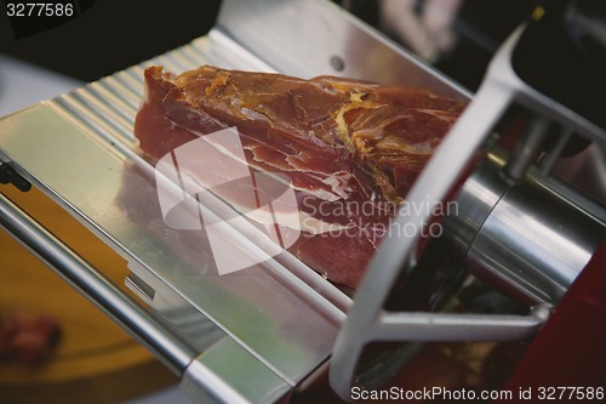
Is the cured meat @ <309, 146>'s width under 0.26 meters? True or false? Answer: True.
